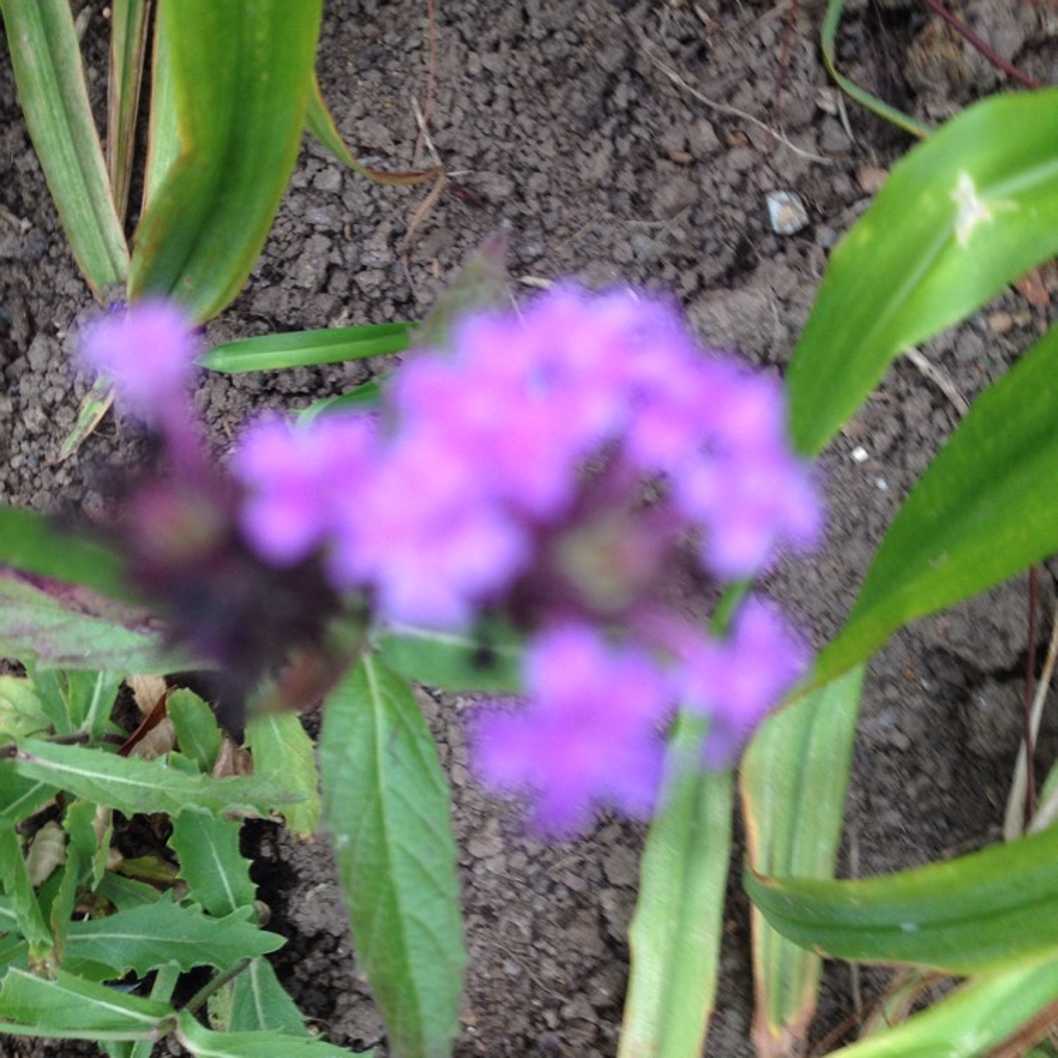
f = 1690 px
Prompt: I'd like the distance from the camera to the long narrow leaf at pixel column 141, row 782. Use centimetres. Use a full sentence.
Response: From the lens, the long narrow leaf at pixel column 141, row 782 is about 29.9 cm away.

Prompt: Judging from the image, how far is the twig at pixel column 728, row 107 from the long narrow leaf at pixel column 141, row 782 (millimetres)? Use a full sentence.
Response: The distance of the twig at pixel column 728, row 107 from the long narrow leaf at pixel column 141, row 782 is about 190 mm.

